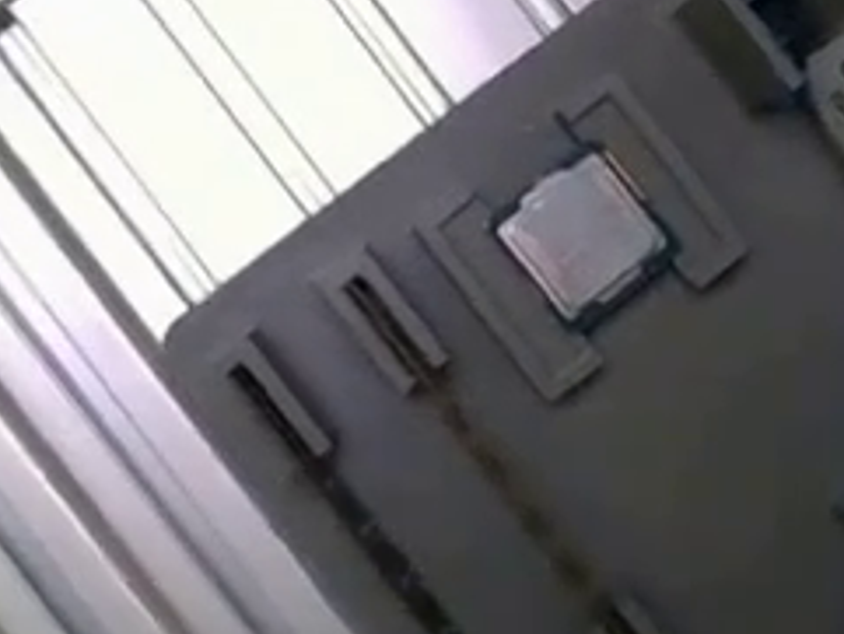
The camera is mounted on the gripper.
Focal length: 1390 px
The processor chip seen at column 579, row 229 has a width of 33 millimetres.
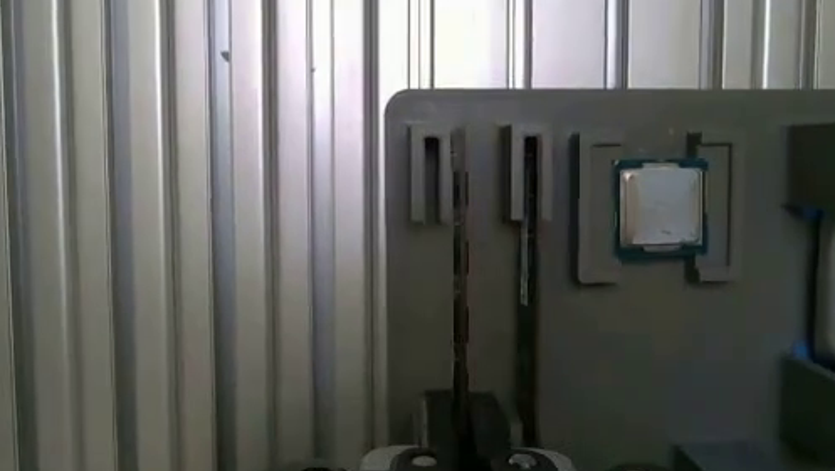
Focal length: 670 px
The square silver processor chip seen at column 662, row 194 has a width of 32 millimetres.
